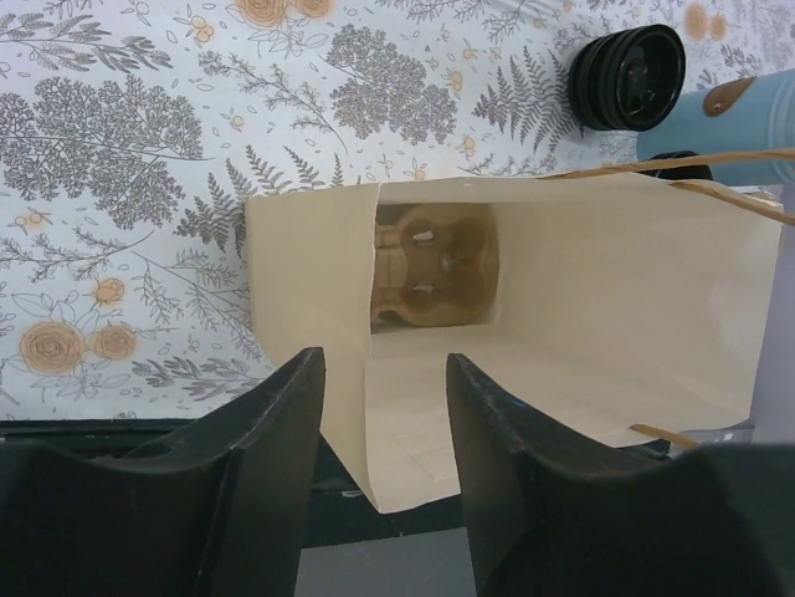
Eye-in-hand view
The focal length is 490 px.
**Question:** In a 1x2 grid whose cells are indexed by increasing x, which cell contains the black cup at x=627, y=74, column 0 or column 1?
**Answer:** column 1

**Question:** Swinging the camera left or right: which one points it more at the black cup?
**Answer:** right

